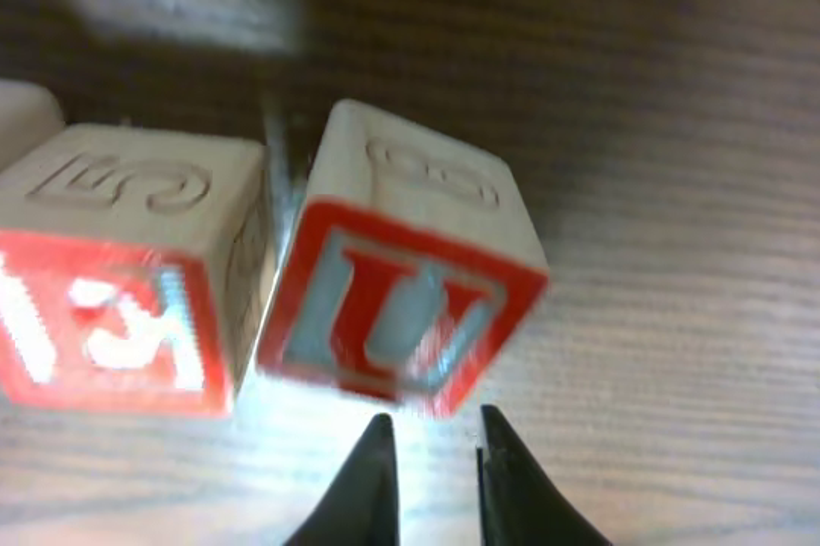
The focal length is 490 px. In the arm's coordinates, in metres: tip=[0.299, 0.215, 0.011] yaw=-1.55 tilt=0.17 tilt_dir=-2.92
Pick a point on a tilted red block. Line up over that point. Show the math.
Tilted red block: pixel (397, 288)
Spot straight below the gripper: (419, 372)
Offset right in the picture ≈ -0.003 m
Offset up in the picture ≈ 0.047 m
Picture right, in the arm's axes = (cos(yaw), sin(yaw)) = (cos(-1.55), sin(-1.55)) = (0.021, -1.000)
Picture up, in the arm's axes = (-sin(yaw), cos(yaw)) = (1.000, 0.021)
Move = offset right × picture right + offset up × picture up = -0.003 × (0.021, -1.000) + 0.047 × (1.000, 0.021) = (0.047, 0.004) m
Target = tip + move = (0.299, 0.215) + (0.047, 0.004) = (0.346, 0.219) m
Distance to move = √(0.047² + 0.004²) = 0.047 m
Lined up before moving (within 0.02 m)? 0.047 ≥ 0.02, so no
